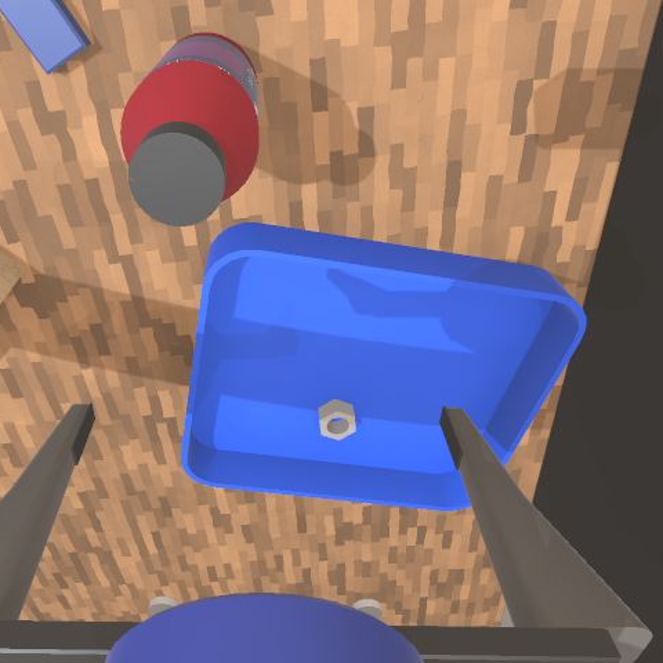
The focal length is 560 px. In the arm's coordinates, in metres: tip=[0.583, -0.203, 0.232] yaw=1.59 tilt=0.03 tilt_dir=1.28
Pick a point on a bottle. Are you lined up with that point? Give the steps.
Bottle: pixel (192, 120)
Going straight down, the gripper lands at: (260, 187)
Error right in the image: about -0.024 m
Error up in the image: about 0.067 m
Image right, in the arm's axes = (cos(yaw), sin(yaw)) = (cos(1.59), sin(1.59)) = (-0.019, 1.000)
Image up, in the arm's axes = (-sin(yaw), cos(yaw)) = (-1.000, -0.019)
Move = error right * image right + error up * image up = -0.024 * (-0.019, 1.000) + 0.067 * (-1.000, -0.019) = (-0.067, -0.025) m
Target = tip + move = (0.583, -0.203) + (-0.067, -0.025) = (0.516, -0.228) m
Distance to move = sqrt((-0.067)^2 + (-0.025)^2) = 0.072 m
Lined up (within 0.02 m)? 0.072 >= 0.02, so no
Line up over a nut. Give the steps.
Nut: pixel (340, 426)
Going straight down, the gripper lands at: (260, 187)
Error right in the image: about 0.060 m
Error up in the image: about -0.181 m
Image right, in the arm's axes = (cos(yaw), sin(yaw)) = (cos(1.59), sin(1.59)) = (-0.019, 1.000)
Image up, in the arm's axes = (-sin(yaw), cos(yaw)) = (-1.000, -0.019)
Move = error right * image right + error up * image up = 0.060 * (-0.019, 1.000) + (-0.181) * (-1.000, -0.019) = (0.180, 0.063) m
Target = tip + move = (0.583, -0.203) + (0.180, 0.063) = (0.763, -0.140) m
Distance to move = sqrt(0.180^2 + 0.063^2) = 0.191 m
Lined up already (within 0.02 m)? 0.191 >= 0.02, so no
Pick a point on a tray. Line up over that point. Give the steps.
Tray: pixel (365, 362)
Going straight down, the gripper lands at: (260, 187)
Error right in the image: about 0.074 m
Error up in the image: about -0.126 m
Image right, in the arm's axes = (cos(yaw), sin(yaw)) = (cos(1.59), sin(1.59)) = (-0.019, 1.000)
Image up, in the arm's axes = (-sin(yaw), cos(yaw)) = (-1.000, -0.019)
Move = error right * image right + error up * image up = 0.074 * (-0.019, 1.000) + (-0.126) * (-1.000, -0.019) = (0.125, 0.076) m
Target = tip + move = (0.583, -0.203) + (0.125, 0.076) = (0.708, -0.127) m
Distance to move = sqrt(0.125^2 + 0.076^2) = 0.146 m
Lined up already (within 0.02 m)? 0.146 >= 0.02, so no
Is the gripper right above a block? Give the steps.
Block: pixel (44, 29)
Going straight down, the gripper lands at: (260, 187)
Error right in the image: about -0.103 m
Error up in the image: about 0.082 m
Image right, in the arm's axes = (cos(yaw), sin(yaw)) = (cos(1.59), sin(1.59)) = (-0.019, 1.000)
Image up, in the arm's axes = (-sin(yaw), cos(yaw)) = (-1.000, -0.019)
Move = error right * image right + error up * image up = -0.103 * (-0.019, 1.000) + 0.082 * (-1.000, -0.019) = (-0.080, -0.105) m
Target = tip + move = (0.583, -0.203) + (-0.080, -0.105) = (0.503, -0.308) m
Distance to move = sqrt((-0.080)^2 + (-0.105)^2) = 0.132 m
Lined up (within 0.02 m)? 0.132 >= 0.02, so no
